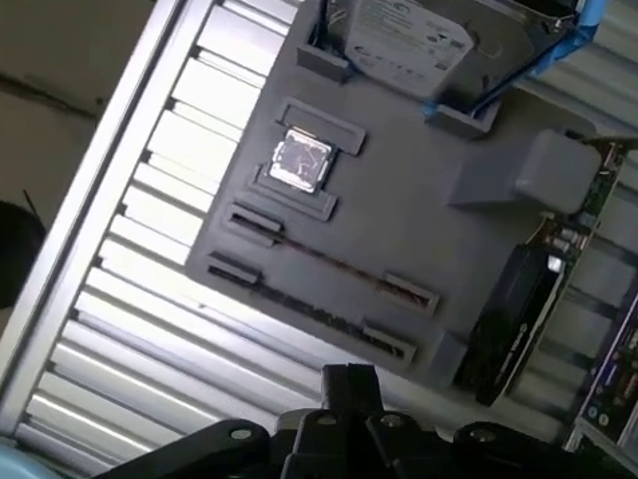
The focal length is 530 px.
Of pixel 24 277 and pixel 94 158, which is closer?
pixel 94 158

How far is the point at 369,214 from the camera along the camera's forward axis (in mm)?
352

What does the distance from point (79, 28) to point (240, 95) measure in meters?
0.996

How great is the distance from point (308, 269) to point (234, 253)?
50mm

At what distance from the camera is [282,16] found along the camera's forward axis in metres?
0.353

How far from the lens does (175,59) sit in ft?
1.153

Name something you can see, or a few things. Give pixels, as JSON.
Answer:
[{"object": "green circuit card", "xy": [598, 197]}]

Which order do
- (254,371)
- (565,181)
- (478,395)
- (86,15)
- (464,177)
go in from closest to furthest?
(565,181), (478,395), (464,177), (254,371), (86,15)

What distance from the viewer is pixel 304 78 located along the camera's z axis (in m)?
0.347

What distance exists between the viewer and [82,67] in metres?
1.148

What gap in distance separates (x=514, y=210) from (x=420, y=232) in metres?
0.064

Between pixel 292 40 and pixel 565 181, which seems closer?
pixel 565 181

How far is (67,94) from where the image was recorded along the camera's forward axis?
1151mm

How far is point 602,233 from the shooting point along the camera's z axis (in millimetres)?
365

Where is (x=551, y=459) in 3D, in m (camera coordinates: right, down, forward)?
(0.047, 0.044, 0.108)

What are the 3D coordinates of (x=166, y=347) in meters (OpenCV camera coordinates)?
(-0.104, 0.073, 0.361)

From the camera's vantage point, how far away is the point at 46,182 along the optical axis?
116.5 cm

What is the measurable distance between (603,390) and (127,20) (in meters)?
1.159
